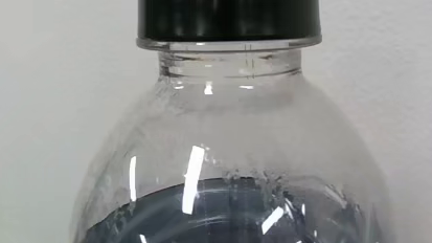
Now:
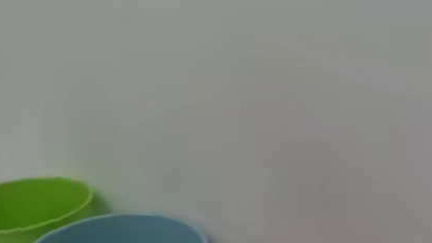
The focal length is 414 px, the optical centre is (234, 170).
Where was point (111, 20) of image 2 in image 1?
out of view
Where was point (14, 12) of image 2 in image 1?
out of view
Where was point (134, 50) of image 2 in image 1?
out of view
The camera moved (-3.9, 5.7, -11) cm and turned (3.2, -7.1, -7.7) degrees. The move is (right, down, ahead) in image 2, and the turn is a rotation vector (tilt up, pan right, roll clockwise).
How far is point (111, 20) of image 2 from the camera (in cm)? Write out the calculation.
In image 1: out of view, so can't triangulate
Estimated depth ≈ 43.9 cm
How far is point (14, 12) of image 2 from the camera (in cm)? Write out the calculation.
In image 1: out of view, so can't triangulate
Estimated depth ≈ 53.9 cm
